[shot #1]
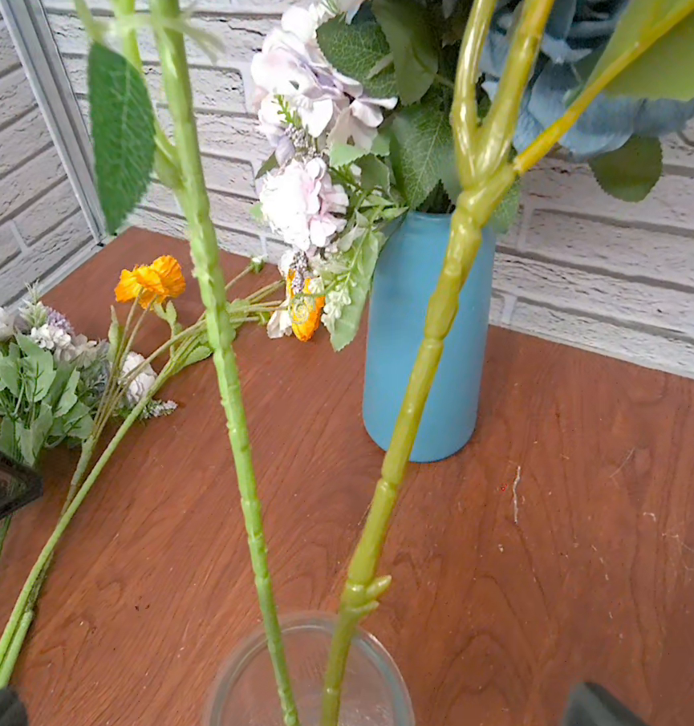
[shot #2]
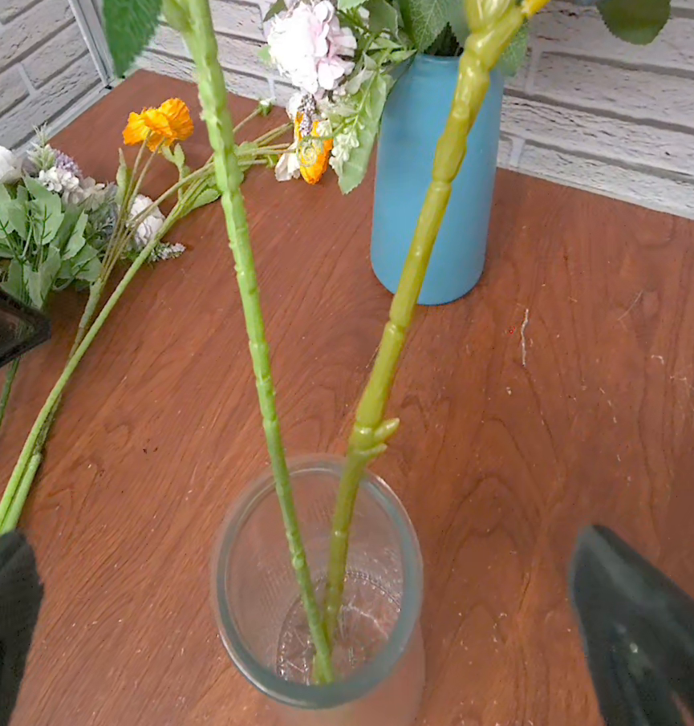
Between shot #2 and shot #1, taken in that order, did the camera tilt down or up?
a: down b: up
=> b
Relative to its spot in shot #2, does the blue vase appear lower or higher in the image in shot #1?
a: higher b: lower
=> b
